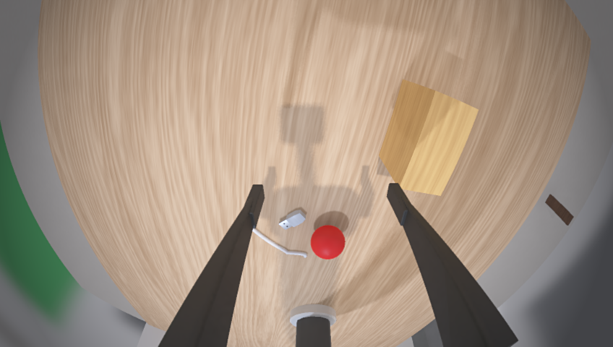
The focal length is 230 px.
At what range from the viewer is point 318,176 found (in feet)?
0.746

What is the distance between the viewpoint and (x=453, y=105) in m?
0.129

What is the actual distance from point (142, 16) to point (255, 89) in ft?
0.483

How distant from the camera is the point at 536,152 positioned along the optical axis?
205 mm

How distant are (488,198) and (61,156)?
0.672 meters

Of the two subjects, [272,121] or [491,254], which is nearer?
[272,121]

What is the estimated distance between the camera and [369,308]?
1.235 feet

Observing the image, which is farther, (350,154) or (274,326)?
(274,326)

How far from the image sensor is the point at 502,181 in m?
0.229

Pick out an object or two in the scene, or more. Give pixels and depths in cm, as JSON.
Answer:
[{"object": "block", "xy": [425, 138], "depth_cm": 14.2}, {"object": "ball", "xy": [327, 242], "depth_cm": 22.9}, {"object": "plug", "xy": [293, 219], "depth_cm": 24.6}]

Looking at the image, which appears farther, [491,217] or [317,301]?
[317,301]

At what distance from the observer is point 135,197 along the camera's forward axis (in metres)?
0.248

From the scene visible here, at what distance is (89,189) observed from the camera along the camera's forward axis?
0.803ft

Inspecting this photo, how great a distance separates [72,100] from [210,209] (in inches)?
10.15

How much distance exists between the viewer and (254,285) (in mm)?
333

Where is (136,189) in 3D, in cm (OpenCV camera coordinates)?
(-22.6, 2.2, 24.1)

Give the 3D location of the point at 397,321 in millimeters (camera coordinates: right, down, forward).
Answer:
(218, 352, 425)

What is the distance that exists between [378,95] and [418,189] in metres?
0.089
